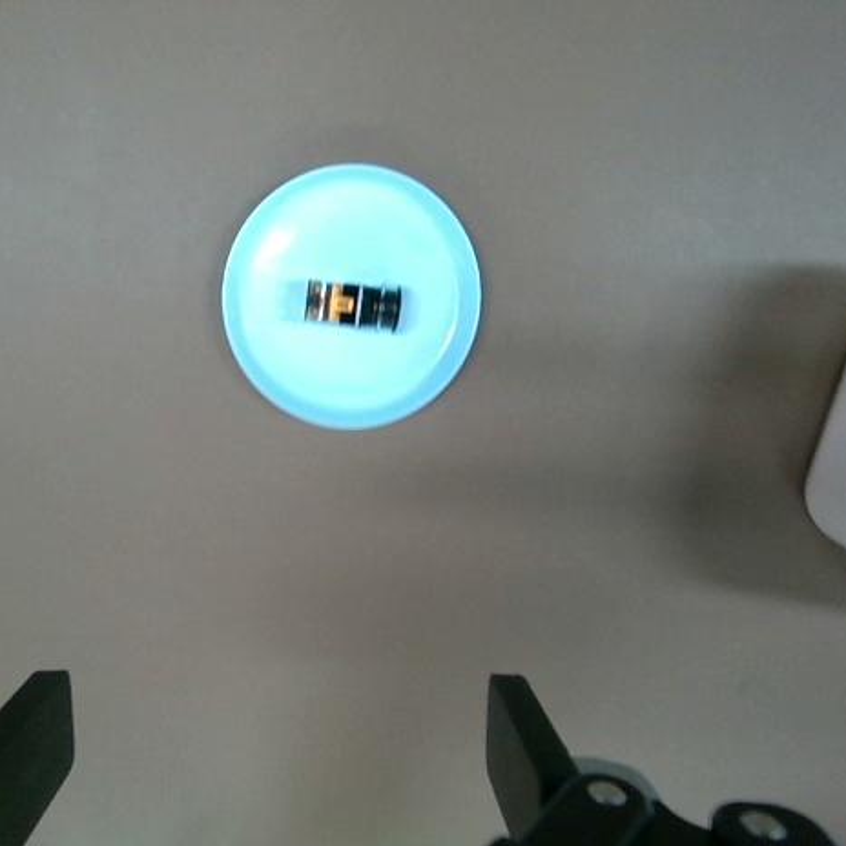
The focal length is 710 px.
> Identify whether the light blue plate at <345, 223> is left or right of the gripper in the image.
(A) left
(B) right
(B) right
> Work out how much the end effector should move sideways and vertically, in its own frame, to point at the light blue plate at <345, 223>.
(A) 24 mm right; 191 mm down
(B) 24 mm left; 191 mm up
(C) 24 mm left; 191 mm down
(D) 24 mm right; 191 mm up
(D) 24 mm right; 191 mm up
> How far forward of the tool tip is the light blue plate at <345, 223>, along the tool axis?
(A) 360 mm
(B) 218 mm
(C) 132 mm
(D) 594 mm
(A) 360 mm
